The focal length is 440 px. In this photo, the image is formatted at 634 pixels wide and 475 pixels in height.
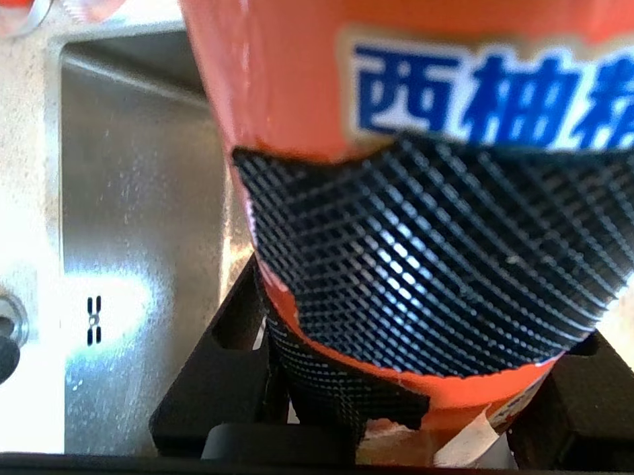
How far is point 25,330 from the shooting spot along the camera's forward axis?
41.4 cm

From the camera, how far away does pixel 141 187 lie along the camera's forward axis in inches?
18.24

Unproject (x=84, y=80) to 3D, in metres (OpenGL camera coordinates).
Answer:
(-0.203, 0.138, -0.400)

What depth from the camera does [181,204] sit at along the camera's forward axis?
0.504 metres

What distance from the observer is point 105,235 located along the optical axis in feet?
1.436

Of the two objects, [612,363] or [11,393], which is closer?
[612,363]

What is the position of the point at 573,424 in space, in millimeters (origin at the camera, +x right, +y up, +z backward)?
(43, -31, -69)

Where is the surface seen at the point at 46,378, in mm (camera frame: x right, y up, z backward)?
(-244, -129, -413)

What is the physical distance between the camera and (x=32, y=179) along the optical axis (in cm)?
41.2

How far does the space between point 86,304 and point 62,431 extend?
0.119 m

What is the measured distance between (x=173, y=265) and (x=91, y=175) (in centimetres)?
13.2

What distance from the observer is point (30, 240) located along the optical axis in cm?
41.8

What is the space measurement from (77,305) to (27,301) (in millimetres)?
44

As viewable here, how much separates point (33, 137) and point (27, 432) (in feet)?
0.913

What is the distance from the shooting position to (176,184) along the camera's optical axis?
1.631 feet

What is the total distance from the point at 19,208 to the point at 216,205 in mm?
194

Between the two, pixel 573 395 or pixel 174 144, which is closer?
pixel 573 395

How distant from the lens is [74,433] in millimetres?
430

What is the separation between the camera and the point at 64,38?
14.70 inches

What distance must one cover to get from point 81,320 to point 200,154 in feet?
0.704

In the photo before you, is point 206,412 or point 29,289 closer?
point 206,412
